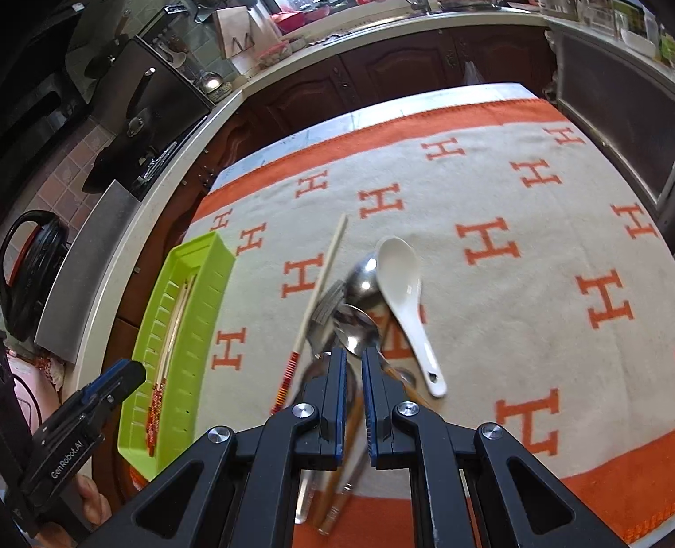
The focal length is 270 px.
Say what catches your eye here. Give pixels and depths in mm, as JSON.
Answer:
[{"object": "chopstick", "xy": [314, 299], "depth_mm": 242}]

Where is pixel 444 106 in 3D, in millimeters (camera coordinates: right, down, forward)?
(162, -268, 343)

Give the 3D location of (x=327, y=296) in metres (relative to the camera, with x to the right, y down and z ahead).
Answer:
(-0.008, 0.019, 0.225)

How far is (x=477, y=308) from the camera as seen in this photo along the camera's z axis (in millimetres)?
177

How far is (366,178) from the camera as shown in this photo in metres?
0.309

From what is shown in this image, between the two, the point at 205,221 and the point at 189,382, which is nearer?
the point at 189,382

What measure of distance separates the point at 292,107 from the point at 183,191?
0.529 metres

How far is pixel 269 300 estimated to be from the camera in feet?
0.886

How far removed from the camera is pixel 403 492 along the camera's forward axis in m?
0.129

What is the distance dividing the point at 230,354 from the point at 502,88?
1.892 ft

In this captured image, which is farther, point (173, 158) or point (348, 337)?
point (173, 158)

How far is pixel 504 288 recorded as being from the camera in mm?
175

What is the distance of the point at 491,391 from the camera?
0.468ft

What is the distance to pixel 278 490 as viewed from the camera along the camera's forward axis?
45 mm

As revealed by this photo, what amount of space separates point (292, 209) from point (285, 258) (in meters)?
0.079

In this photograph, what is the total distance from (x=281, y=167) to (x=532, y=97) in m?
0.442

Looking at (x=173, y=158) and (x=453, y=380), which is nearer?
(x=453, y=380)

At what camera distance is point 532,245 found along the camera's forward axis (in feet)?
0.589
